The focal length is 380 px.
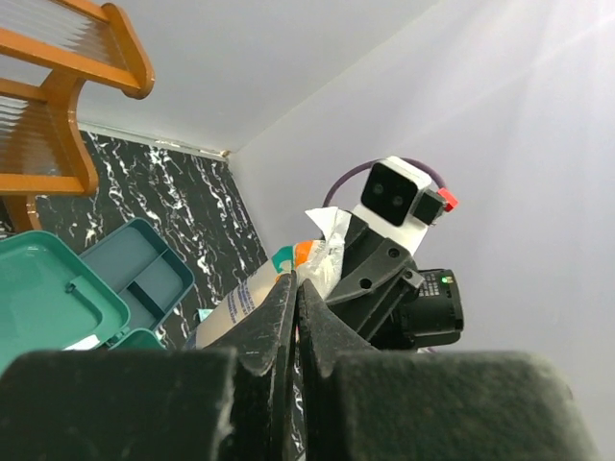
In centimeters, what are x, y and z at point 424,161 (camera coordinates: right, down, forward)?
(27.8, -16.1, 84.5)

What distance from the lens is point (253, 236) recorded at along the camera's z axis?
97.0 centimetres

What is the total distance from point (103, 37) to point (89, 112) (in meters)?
0.37

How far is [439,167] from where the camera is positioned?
827 mm

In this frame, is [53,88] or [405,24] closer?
[53,88]

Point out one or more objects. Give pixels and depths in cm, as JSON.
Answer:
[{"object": "blue tray", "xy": [144, 274], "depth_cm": 63.6}]

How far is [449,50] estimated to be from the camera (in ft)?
2.70

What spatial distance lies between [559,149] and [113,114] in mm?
865

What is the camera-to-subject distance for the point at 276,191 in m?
1.03

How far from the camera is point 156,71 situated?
0.68 meters

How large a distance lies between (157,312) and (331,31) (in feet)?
2.17

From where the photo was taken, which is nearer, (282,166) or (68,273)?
(68,273)

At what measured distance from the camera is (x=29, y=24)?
0.30 m

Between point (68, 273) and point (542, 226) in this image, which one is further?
point (542, 226)

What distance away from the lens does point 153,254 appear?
672 millimetres

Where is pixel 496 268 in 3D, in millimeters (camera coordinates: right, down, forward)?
(402, 72, 769)

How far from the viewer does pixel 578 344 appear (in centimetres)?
70.1

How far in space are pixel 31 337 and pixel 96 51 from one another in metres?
0.29
